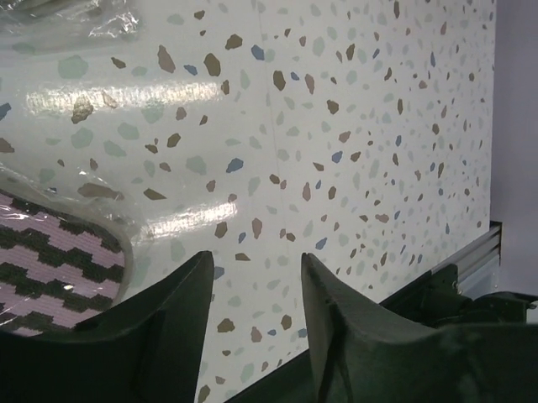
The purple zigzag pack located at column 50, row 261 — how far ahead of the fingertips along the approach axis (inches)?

0.6 in.

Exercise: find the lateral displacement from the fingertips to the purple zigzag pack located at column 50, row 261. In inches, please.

About 4.5 in to the left.

